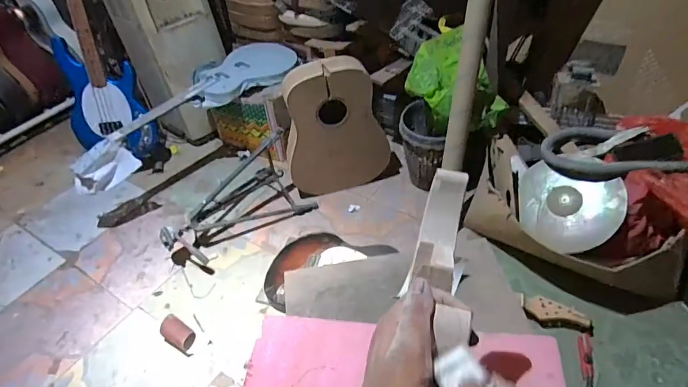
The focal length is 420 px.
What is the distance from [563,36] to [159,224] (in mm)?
1612

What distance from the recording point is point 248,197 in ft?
5.234

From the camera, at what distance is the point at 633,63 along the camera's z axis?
136.7 cm

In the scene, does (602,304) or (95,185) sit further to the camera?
(95,185)

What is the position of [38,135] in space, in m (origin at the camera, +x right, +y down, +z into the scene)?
(-1.507, -0.282, 2.071)

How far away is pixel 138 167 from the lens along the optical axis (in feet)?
4.875

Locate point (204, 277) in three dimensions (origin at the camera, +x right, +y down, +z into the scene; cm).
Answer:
(-47.0, 28.5, 139.7)

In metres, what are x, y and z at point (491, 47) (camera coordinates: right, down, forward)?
(0.481, -0.473, 1.392)

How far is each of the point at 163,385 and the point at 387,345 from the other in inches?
41.63

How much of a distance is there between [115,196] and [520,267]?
156.5 centimetres

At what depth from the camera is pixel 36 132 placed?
6.792 feet

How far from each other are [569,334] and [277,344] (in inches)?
33.34

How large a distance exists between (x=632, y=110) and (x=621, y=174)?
0.396m

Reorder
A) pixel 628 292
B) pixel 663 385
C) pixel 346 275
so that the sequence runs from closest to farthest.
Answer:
1. pixel 346 275
2. pixel 663 385
3. pixel 628 292

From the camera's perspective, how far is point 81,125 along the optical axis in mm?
1732

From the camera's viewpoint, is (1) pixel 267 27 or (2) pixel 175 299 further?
(1) pixel 267 27

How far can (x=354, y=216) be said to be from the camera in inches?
60.53

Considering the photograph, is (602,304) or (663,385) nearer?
(663,385)

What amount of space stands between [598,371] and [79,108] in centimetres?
198.6

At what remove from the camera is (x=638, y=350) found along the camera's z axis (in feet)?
3.632

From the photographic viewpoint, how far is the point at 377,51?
5.502ft

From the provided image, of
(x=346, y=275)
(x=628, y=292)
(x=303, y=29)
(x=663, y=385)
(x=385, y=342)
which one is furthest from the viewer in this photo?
(x=303, y=29)

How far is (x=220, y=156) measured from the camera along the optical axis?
178.3cm
